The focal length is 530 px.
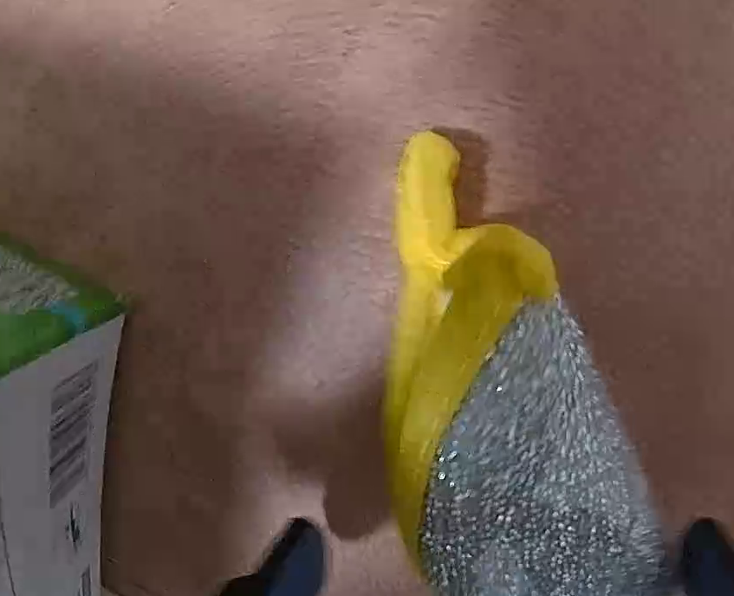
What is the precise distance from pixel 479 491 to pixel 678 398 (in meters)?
0.05

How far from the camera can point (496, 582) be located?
8.7cm

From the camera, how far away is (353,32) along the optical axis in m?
0.09

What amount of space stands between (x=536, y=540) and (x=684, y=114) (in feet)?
0.28

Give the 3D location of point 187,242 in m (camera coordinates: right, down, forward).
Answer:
(-0.037, -0.012, 0.105)

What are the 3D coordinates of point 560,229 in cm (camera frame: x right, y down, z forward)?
(3.5, -1.3, 9.2)

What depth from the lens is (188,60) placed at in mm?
98

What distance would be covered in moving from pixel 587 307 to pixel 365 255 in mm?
43

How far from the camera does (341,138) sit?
9.6 cm

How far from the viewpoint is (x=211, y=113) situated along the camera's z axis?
99 millimetres

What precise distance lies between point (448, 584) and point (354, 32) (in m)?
0.11

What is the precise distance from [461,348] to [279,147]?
0.167 ft

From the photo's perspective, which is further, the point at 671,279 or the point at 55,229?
the point at 55,229

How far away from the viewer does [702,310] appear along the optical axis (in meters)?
0.09

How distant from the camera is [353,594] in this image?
0.390 ft

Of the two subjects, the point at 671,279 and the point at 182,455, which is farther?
the point at 182,455

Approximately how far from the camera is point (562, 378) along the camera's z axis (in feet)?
0.29

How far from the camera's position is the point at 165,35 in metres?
0.10

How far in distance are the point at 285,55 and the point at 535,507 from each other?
9.7 cm

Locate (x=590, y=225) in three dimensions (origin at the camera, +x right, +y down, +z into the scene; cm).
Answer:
(4.0, -1.4, 9.1)
